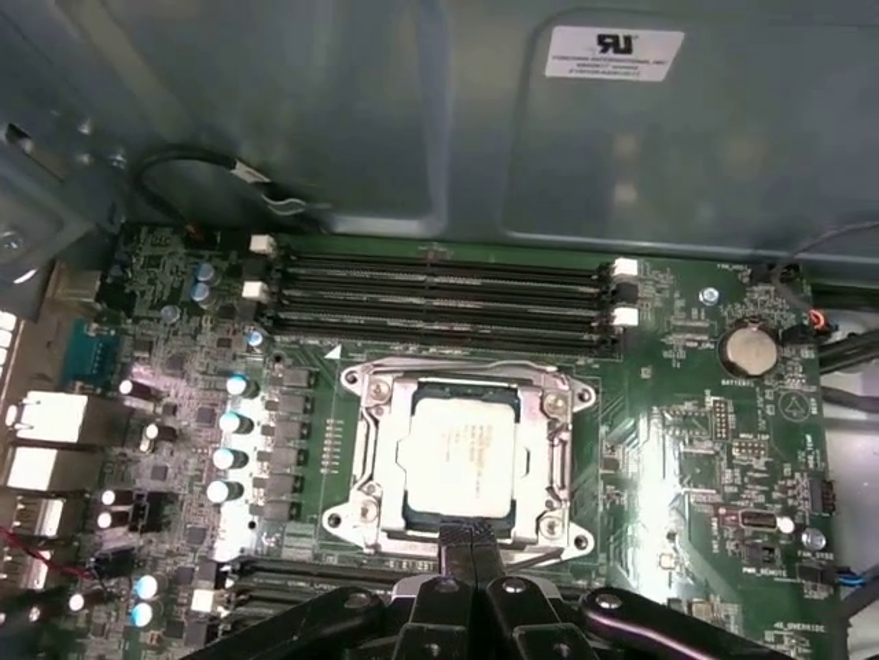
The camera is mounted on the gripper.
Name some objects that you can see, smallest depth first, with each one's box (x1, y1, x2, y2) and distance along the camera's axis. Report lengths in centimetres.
1. black cable: [130, 146, 236, 226]; 18.3 cm
2. blue wire: [838, 575, 865, 587]; 18.4 cm
3. silver coin cell battery: [212, 448, 249, 470]; 20.8 cm
4. green motherboard: [70, 227, 838, 660]; 21.0 cm
5. black cable: [770, 220, 879, 312]; 21.6 cm
6. black cable: [821, 386, 879, 414]; 23.1 cm
7. black cable: [819, 345, 879, 374]; 23.1 cm
8. black cable: [819, 329, 879, 358]; 23.2 cm

